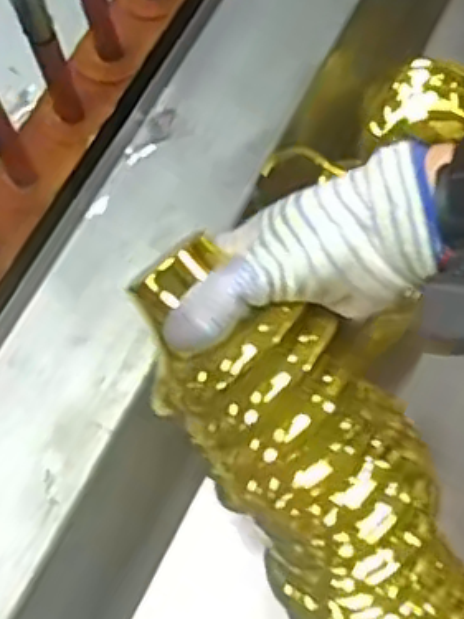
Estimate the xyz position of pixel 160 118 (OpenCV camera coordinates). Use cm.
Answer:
(-4.7, -12.7, 60.3)

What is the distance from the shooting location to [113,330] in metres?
0.554

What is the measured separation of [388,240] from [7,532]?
0.854ft

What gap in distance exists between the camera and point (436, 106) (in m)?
0.612

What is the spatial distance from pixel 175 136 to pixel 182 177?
0.033 meters

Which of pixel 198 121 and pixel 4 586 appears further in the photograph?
pixel 198 121

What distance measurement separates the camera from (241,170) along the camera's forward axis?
583mm

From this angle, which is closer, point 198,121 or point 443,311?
point 443,311

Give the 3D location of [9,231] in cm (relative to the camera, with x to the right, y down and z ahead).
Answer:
(-13.5, -4.8, 56.0)

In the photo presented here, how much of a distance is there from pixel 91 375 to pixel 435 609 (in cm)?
22.6

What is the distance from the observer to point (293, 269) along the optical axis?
17.09 inches

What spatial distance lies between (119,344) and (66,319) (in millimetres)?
37

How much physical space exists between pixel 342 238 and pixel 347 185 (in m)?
0.026

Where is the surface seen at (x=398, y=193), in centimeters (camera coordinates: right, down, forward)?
(7.6, -5.3, 42.1)

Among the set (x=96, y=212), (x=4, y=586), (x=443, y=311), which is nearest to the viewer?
(x=443, y=311)

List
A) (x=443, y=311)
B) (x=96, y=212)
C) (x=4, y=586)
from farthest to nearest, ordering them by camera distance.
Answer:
(x=96, y=212), (x=4, y=586), (x=443, y=311)

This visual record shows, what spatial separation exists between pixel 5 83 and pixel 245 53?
6.48 inches

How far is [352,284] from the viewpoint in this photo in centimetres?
45.1

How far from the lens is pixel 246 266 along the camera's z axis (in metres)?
0.437

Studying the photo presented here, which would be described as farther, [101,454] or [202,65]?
[202,65]

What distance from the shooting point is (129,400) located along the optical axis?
0.544 m

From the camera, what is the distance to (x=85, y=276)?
0.567 m

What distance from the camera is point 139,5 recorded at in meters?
0.601
